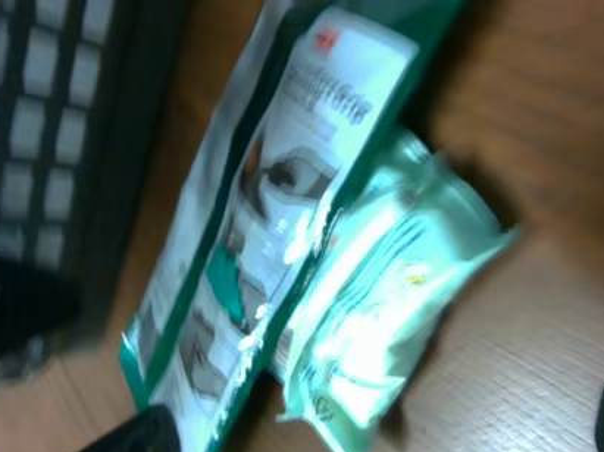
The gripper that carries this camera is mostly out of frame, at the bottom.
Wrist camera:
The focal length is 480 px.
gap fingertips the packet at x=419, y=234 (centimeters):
7.7
